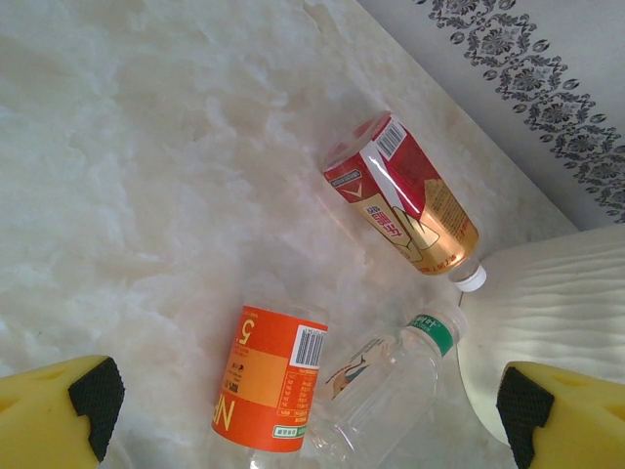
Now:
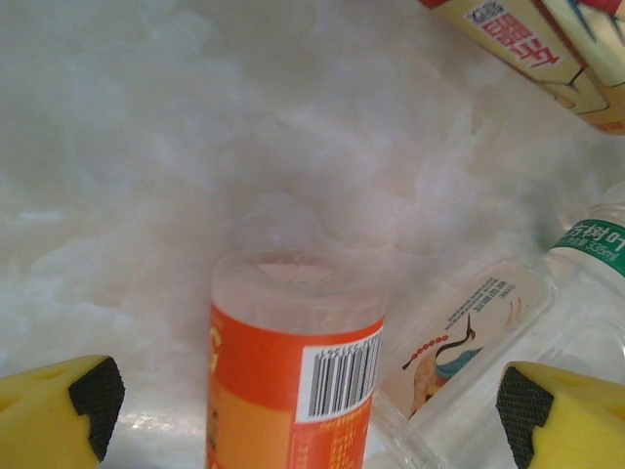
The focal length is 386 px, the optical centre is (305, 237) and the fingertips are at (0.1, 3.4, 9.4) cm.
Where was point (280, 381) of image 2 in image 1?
[285, 341]
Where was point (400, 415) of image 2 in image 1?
[326, 401]
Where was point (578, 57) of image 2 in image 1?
[408, 234]
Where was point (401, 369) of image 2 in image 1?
[325, 383]
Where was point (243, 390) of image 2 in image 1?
[264, 347]
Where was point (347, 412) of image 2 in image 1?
[310, 368]
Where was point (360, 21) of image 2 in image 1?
[317, 201]
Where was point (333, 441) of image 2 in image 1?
[303, 382]
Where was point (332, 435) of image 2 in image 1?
[303, 378]
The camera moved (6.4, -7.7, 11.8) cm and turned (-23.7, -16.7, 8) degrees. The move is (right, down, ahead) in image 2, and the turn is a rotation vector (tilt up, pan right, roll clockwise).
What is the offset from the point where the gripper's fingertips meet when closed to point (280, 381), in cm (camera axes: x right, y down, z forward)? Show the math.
In image 1: (285, 341)
Lens distortion: small
With the camera's turn undone = (285, 341) rotated by (23.7, 16.7, -8) degrees = (403, 172)
Disparity in y = 172 - 381 = -209 px
Pixels from centre = 172 - 237 = -65 px
Depth = (focal length * move down - pixels from centre * move ahead) / disparity = (386 * (-7.7) - (-65) * 11.8) / (-209) = (-2972.2 - (-767)) / (-209) = -2205.2 / (-209) = 10.6 cm
Right of the camera = (x - centre x) * depth / focal length = (280 - 305) * 10.6 / 386 = -0.7 cm
Down from the camera = (y - centre y) * depth / focal length = (381 - 237) * 10.6 / 386 = 4.0 cm
From the fingertips = (right, down, depth) - fingertips = (-0.7, 4.0, 10.6) - (0.1, 3.4, 9.4) = (-0.8, 0.6, 1.2) cm
Would closing now pinch that exact spot? maybe
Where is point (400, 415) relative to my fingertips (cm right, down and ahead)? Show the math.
In image 1: (326, 401)
Lens distortion: small
With the camera's turn undone = (326, 401) rotated by (23.7, 16.7, -8) degrees = (450, 224)
Disparity in y = 224 - 415 = -191 px
Pixels from centre = 224 - 237 = -13 px
Depth = (focal length * move down - pixels from centre * move ahead) / disparity = (386 * (-7.7) - (-13) * 11.8) / (-191) = (-2972.2 - (-153.4)) / (-191) = -2818.8 / (-191) = 14.8 cm
Right of the camera = (x - centre x) * depth / focal length = (400 - 305) * 14.8 / 386 = 3.6 cm
Down from the camera = (y - centre y) * depth / focal length = (415 - 237) * 14.8 / 386 = 6.8 cm
From the fingertips = (right, down, depth) - fingertips = (3.6, 6.8, 14.8) - (0.1, 3.4, 9.4) = (3.5, 3.4, 5.4) cm
Would closing now pinch that exact spot? no
